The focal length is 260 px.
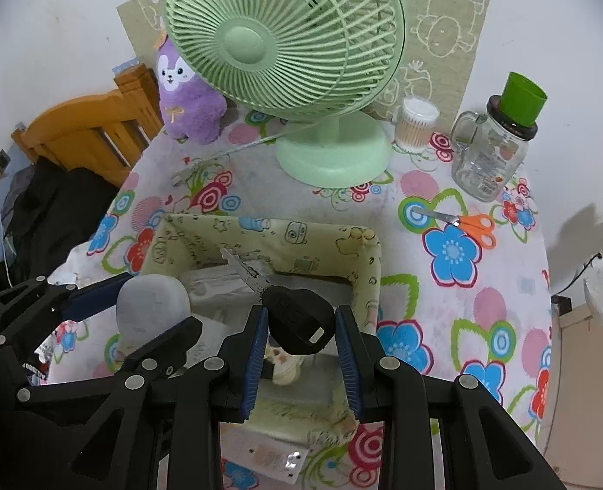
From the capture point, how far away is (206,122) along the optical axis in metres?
0.378

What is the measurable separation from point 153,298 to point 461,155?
0.387 meters

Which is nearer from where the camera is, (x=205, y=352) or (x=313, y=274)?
(x=205, y=352)

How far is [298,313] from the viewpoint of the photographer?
12.0 cm

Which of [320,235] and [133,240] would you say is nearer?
[320,235]

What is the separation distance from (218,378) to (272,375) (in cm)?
16.5

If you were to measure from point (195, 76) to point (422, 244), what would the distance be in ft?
1.297

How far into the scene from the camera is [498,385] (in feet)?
0.677

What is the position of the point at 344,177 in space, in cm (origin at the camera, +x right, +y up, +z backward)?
(5.6, 8.9, -33.8)

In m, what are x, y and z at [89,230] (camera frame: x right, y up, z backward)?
(-0.657, 0.046, -0.626)

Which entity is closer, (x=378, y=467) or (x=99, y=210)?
(x=378, y=467)

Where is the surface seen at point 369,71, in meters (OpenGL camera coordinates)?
(0.050, 0.129, -0.160)

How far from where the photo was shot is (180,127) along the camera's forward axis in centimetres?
38.0

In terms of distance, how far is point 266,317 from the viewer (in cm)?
11.3

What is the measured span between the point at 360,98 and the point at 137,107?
1.568ft

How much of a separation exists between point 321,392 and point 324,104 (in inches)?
10.31

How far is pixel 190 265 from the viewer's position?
0.864 ft

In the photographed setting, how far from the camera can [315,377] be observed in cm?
23.2

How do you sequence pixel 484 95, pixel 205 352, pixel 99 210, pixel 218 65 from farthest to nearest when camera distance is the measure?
pixel 99 210
pixel 484 95
pixel 205 352
pixel 218 65

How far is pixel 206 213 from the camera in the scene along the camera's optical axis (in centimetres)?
34.3

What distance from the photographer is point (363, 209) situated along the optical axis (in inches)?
12.76

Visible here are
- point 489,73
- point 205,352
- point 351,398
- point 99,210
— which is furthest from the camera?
point 99,210

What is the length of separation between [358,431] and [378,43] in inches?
12.99
